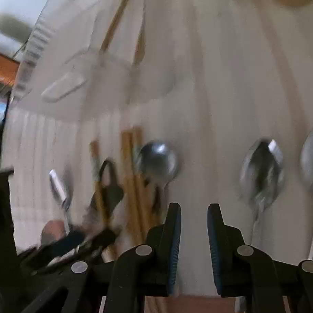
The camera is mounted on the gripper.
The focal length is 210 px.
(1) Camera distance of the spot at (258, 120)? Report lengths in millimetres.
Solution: 171 mm
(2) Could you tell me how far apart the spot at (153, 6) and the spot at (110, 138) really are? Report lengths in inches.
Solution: 8.0 in
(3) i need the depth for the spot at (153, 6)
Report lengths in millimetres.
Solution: 255 mm
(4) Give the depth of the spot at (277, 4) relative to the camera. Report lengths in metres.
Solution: 0.167 m
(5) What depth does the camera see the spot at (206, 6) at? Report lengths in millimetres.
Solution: 213 mm
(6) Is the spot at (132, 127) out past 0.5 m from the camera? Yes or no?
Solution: no
